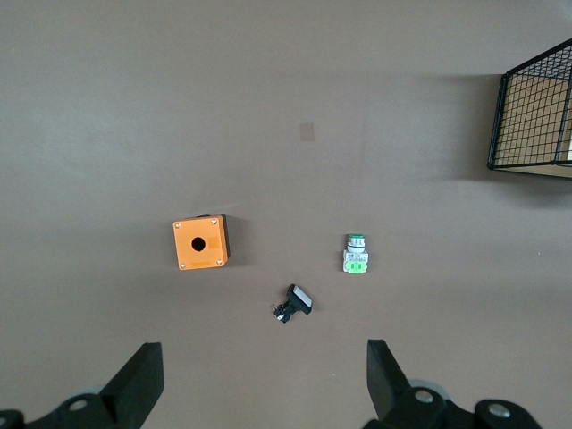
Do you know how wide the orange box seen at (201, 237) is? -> Somewhere near 80 mm.
